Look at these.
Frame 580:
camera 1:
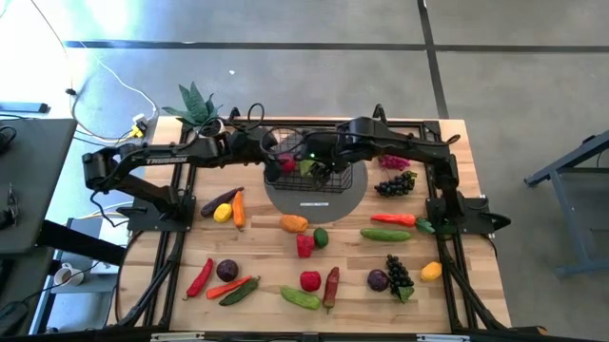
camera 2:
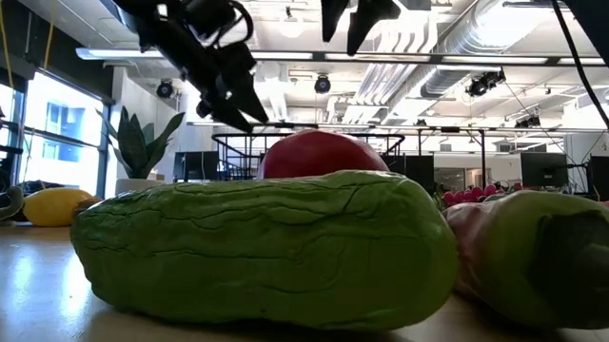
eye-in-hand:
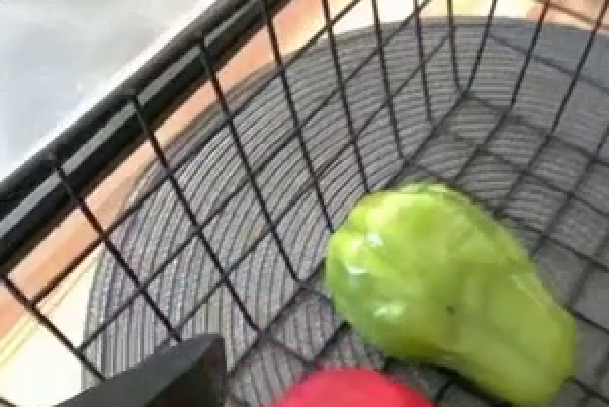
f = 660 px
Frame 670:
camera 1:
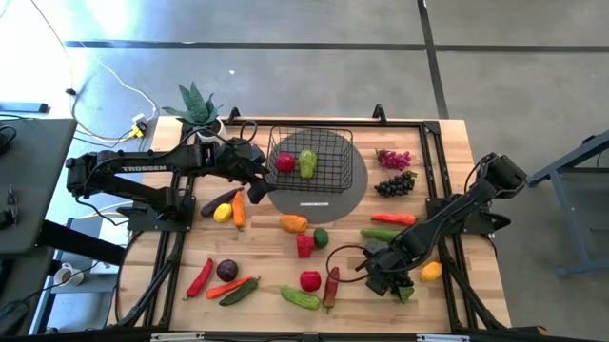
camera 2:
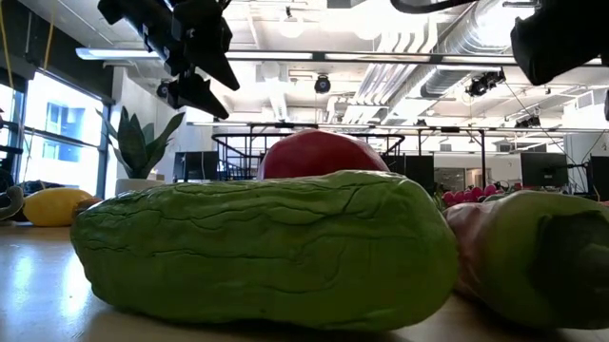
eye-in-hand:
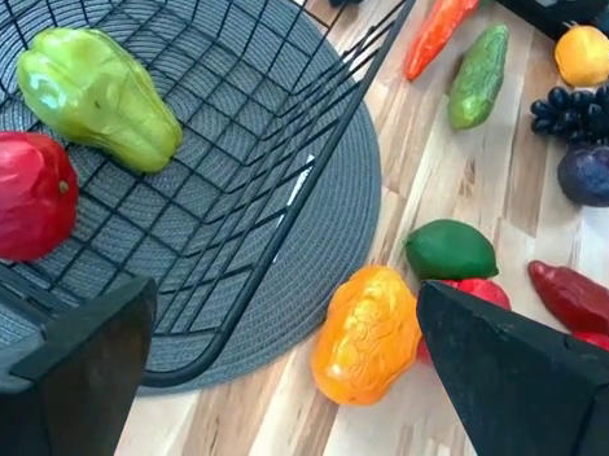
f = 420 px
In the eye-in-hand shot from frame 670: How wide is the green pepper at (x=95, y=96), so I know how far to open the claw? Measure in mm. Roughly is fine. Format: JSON {"estimate_mm": 63}
